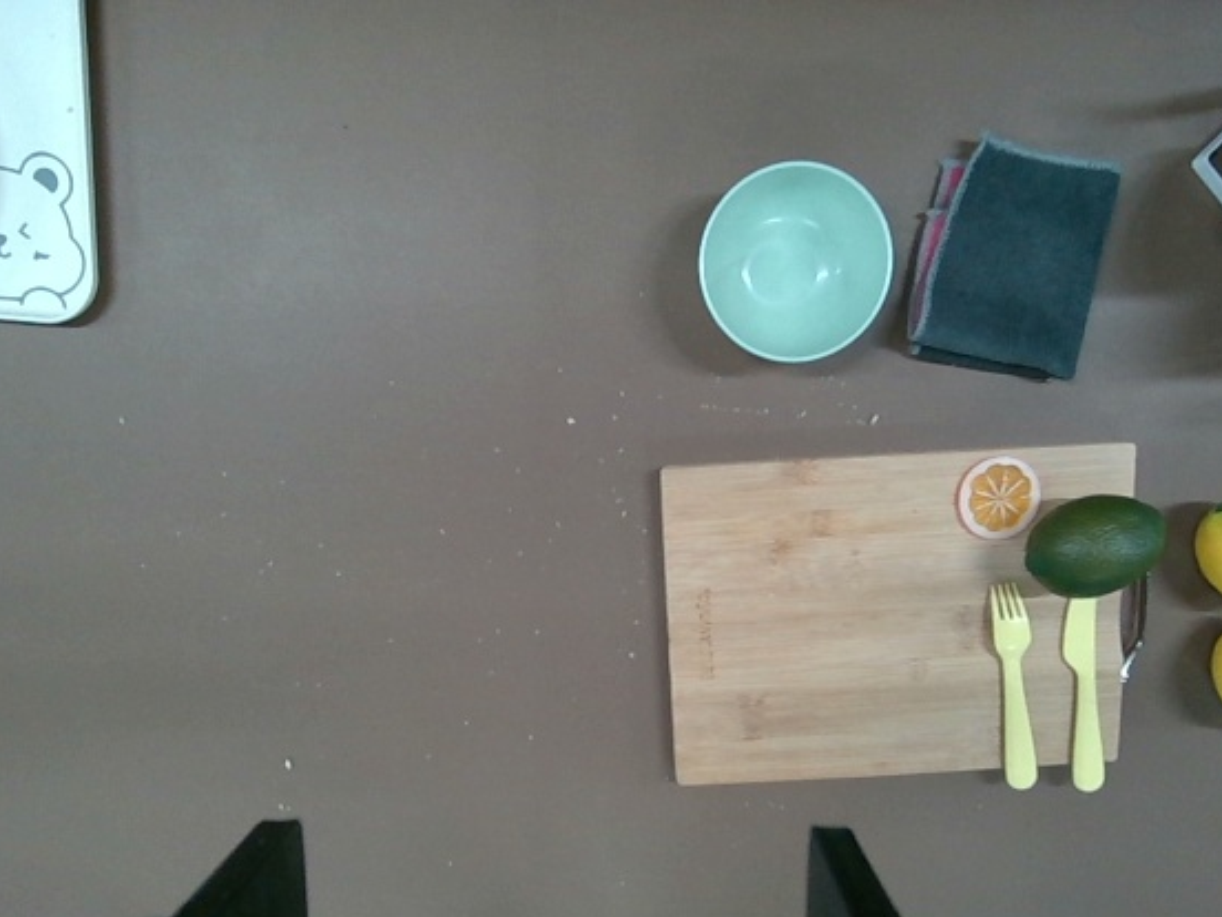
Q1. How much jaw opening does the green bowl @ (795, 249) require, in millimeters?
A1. Roughly 117mm

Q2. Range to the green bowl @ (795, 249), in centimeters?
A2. Roughly 55.9cm

